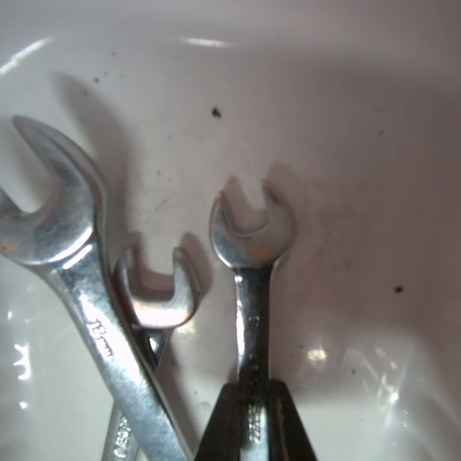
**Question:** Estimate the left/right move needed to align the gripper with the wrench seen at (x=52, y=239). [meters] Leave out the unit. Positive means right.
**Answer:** -0.053

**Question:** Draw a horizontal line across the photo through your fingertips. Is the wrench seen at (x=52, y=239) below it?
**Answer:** no

